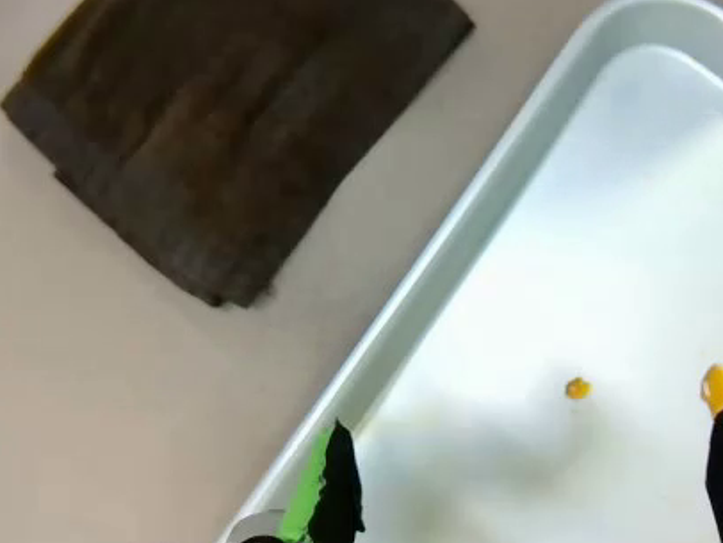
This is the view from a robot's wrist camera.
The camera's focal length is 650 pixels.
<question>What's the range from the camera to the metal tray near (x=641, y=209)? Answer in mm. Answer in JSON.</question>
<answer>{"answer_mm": 245}</answer>
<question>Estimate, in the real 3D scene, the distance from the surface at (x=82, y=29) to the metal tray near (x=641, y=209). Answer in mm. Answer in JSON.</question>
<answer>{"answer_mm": 257}</answer>
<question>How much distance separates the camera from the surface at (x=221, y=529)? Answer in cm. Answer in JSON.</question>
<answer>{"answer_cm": 24.4}</answer>
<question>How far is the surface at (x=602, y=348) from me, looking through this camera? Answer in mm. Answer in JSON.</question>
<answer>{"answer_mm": 240}</answer>
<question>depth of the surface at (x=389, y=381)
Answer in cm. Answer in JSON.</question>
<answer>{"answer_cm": 24.5}</answer>
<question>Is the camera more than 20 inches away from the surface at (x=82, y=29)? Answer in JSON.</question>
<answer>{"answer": false}</answer>
